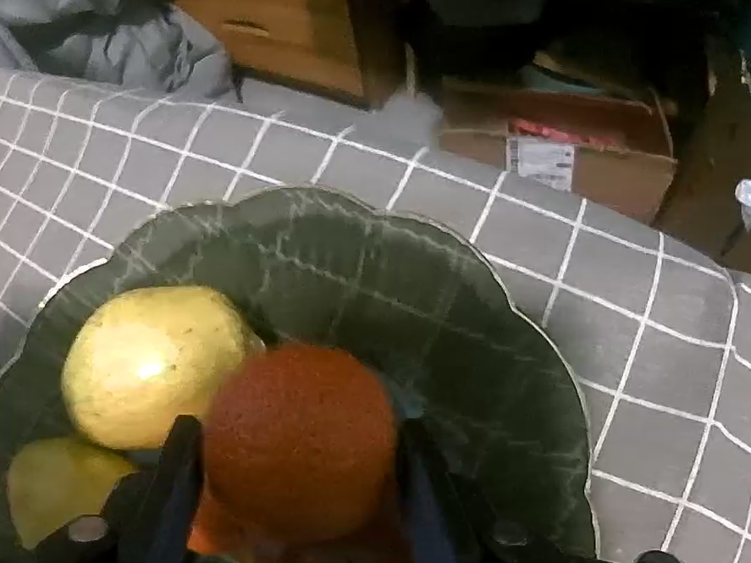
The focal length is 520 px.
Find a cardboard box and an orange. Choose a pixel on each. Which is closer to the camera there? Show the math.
Cardboard box: pixel (605, 150), depth ≈ 45.9 cm
Orange: pixel (300, 428), depth ≈ 9.4 cm
Comparison: 9.4 < 45.9
Answer: orange
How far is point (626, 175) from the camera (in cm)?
46.7
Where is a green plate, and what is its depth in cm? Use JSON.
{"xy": [289, 234], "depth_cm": 24.0}
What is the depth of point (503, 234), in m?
0.21
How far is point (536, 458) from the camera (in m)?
0.18
